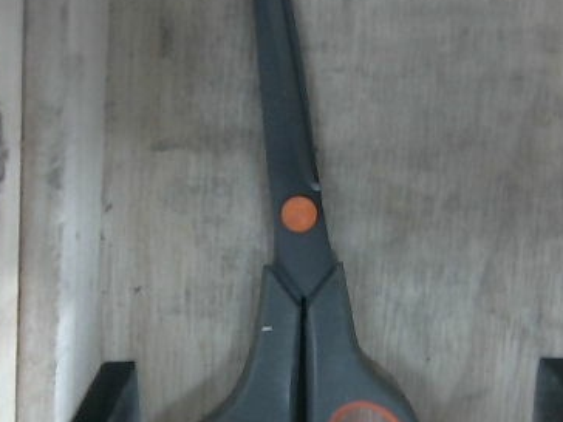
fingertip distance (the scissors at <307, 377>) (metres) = 0.04
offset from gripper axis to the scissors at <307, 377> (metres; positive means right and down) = -0.01, 0.02
